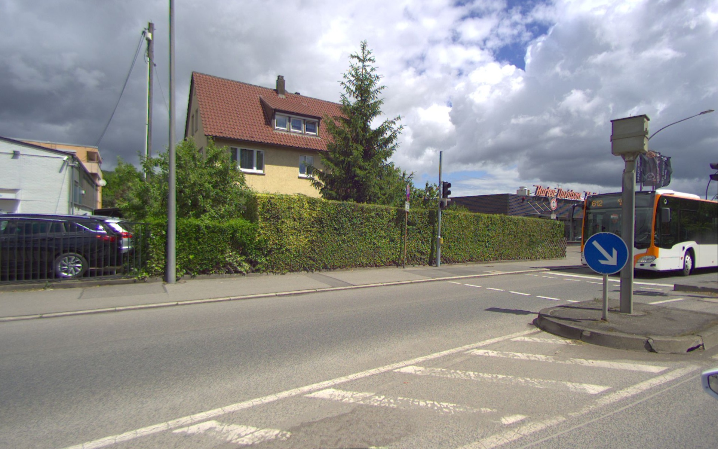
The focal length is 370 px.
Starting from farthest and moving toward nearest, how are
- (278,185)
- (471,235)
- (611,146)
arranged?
(278,185) > (471,235) > (611,146)

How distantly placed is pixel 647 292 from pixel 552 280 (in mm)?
2370

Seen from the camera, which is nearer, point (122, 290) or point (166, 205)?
point (122, 290)

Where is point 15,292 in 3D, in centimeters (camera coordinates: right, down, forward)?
(-678, 123, 721)

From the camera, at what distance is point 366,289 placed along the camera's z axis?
8777 mm

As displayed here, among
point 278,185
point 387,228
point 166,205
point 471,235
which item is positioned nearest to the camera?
point 166,205

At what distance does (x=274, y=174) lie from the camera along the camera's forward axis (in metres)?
23.9

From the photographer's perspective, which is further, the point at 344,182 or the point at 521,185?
the point at 521,185

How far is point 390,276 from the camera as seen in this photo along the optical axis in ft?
34.7

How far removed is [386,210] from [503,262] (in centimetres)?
596

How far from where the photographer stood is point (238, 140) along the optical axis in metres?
22.6

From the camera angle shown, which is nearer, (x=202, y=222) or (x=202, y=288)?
(x=202, y=288)

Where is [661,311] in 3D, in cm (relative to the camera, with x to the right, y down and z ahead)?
(484, 130, 595)

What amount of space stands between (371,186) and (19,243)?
35.6ft

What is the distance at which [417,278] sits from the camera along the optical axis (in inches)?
425

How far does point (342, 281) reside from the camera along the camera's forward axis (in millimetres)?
9774

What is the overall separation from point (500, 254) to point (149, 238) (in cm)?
1395

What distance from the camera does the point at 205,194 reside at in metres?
9.71

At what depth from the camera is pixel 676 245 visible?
13.3 m

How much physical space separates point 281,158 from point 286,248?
14546mm

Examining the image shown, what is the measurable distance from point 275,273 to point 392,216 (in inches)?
183

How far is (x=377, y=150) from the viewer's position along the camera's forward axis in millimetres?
14606

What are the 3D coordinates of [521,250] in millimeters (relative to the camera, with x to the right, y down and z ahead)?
(7610, 1069, 17589)
